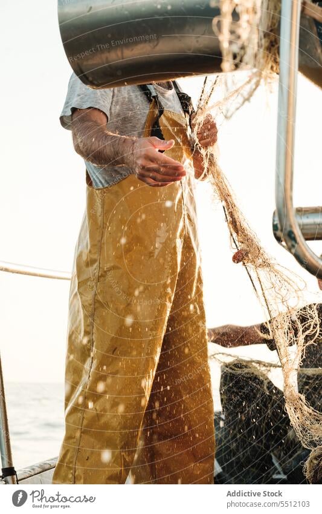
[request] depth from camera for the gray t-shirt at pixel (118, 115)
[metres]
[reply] roughly 2.704 metres
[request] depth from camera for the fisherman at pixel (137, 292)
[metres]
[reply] roughly 2.672 metres
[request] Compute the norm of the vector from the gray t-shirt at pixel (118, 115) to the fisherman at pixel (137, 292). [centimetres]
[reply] roughly 56.4 centimetres
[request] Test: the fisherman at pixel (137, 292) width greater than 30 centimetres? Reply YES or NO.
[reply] YES
